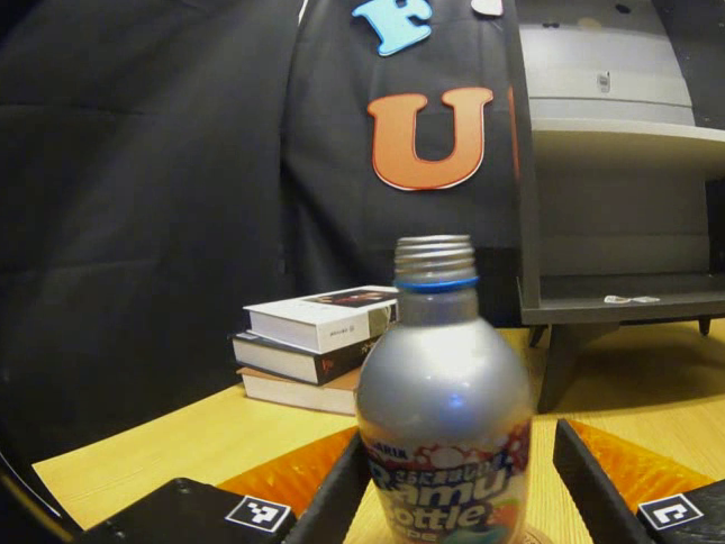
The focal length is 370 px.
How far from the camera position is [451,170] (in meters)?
0.753

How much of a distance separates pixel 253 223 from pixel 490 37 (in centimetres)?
80.2

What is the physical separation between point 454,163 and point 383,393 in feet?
2.440

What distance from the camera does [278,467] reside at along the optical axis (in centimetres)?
11.1

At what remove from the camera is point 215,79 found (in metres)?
0.695

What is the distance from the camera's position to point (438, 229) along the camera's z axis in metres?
0.771

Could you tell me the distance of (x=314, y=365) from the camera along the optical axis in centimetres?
37.4

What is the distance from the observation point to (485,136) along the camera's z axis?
72.0cm

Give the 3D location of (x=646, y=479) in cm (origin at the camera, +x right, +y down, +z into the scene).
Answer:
(8.2, 7.8, 6.9)

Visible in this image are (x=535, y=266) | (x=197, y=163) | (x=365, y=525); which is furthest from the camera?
(x=197, y=163)

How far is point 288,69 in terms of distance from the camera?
2.868 ft

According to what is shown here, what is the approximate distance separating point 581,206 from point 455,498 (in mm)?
513

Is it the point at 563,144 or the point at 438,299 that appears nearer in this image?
the point at 438,299

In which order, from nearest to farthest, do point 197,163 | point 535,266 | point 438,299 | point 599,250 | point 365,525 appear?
point 438,299, point 365,525, point 535,266, point 599,250, point 197,163

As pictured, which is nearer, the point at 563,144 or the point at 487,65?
the point at 563,144

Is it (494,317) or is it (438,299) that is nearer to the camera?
(438,299)

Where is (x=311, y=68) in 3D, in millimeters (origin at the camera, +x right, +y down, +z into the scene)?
(-199, -664, 903)

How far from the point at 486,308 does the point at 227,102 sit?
814mm

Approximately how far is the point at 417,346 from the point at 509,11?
0.405 m

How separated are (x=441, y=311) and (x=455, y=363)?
0.74 inches

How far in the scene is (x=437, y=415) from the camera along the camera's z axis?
9.4cm

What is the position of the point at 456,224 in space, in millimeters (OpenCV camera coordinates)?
(202, -119, 753)

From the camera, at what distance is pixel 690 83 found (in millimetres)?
363
